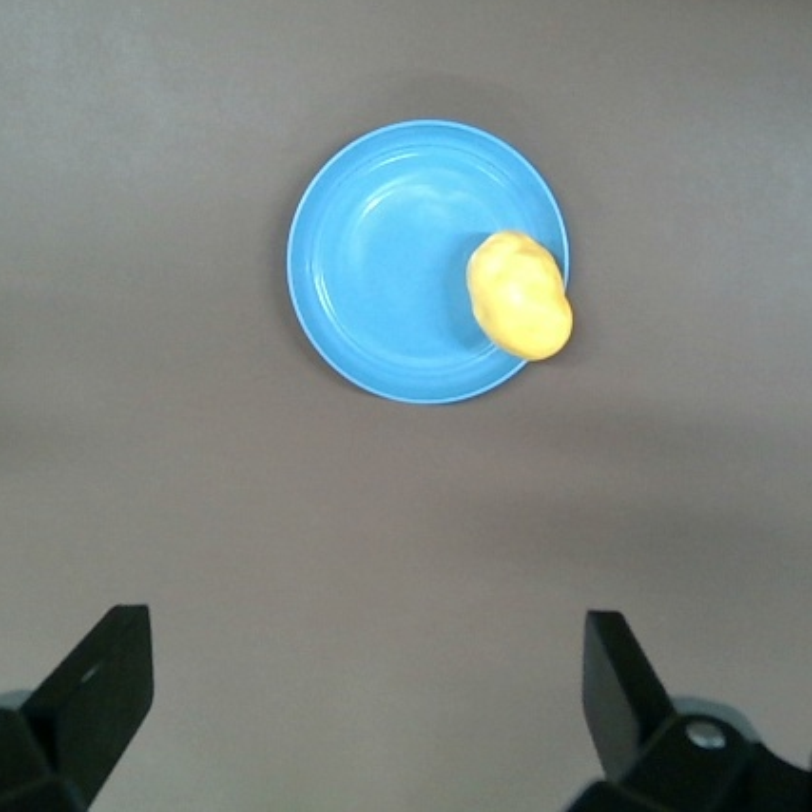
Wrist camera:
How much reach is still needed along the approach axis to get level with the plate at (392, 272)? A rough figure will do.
39 cm

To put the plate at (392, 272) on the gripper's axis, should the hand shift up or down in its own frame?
up

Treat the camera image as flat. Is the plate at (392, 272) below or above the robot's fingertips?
above

